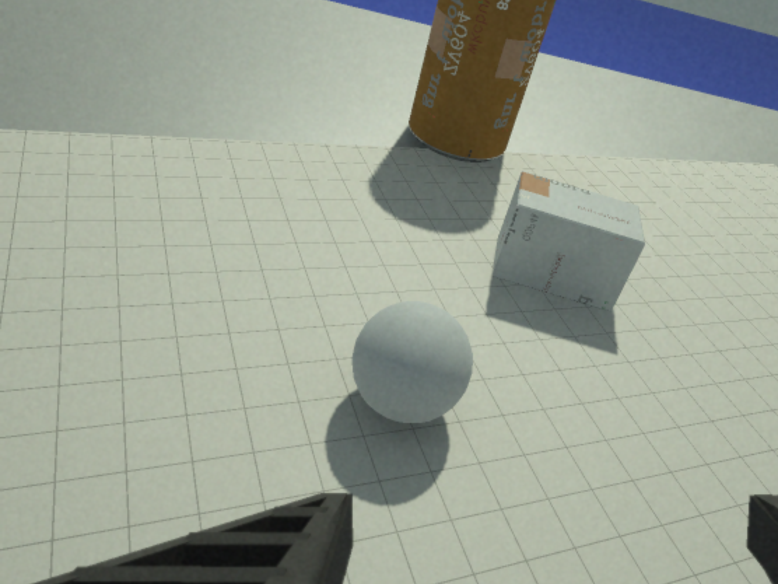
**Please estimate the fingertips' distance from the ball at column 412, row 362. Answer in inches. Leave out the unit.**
4.4

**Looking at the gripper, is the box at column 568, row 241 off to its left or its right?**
right

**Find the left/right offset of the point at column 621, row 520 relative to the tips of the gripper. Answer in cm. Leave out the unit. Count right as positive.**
4.2

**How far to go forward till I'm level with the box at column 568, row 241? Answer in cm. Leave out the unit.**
20.8

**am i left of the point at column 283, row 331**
no

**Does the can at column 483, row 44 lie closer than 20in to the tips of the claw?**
yes

